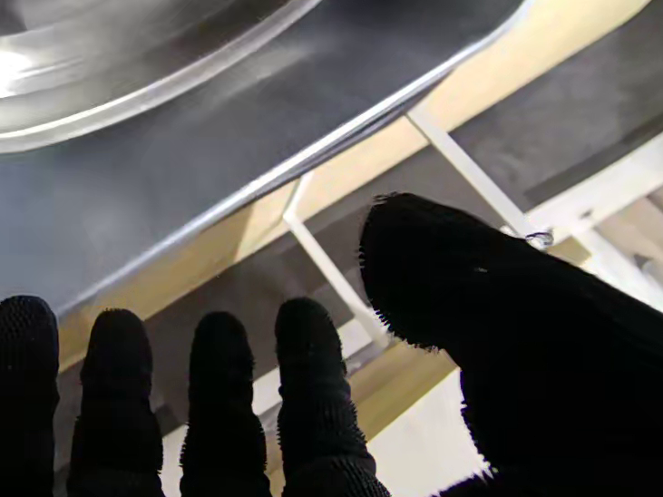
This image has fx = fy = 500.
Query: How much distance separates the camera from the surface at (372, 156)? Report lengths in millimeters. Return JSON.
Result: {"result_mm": 520}
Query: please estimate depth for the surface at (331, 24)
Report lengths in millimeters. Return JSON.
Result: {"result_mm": 209}
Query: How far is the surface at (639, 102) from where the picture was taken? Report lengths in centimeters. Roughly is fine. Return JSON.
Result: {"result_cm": 69}
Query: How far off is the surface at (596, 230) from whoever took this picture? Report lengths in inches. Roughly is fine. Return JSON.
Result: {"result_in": 24}
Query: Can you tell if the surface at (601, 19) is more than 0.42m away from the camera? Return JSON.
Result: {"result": true}
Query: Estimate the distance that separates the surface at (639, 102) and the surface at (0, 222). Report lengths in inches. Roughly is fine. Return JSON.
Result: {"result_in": 29}
